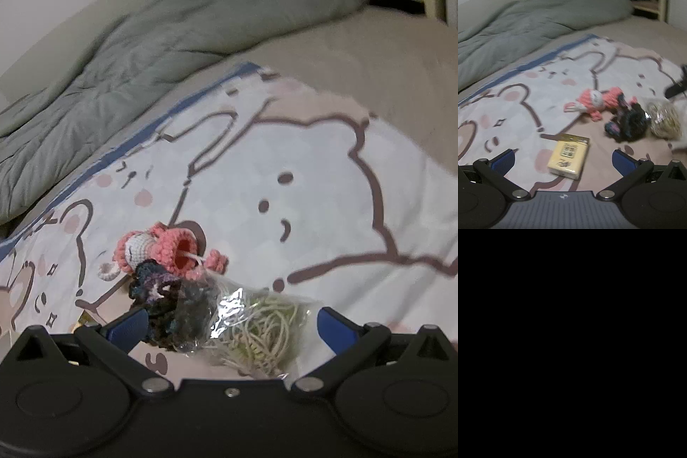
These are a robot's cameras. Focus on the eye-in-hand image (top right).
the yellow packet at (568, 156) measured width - 6cm
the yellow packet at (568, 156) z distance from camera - 24cm
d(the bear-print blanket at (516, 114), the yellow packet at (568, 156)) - 18cm
